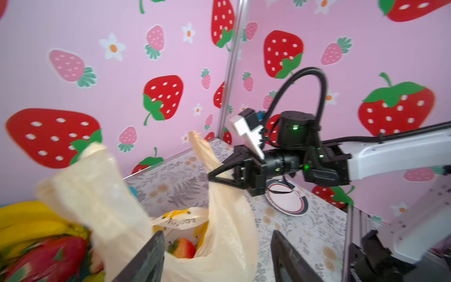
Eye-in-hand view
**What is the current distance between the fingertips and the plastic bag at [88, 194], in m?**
around 0.096 m

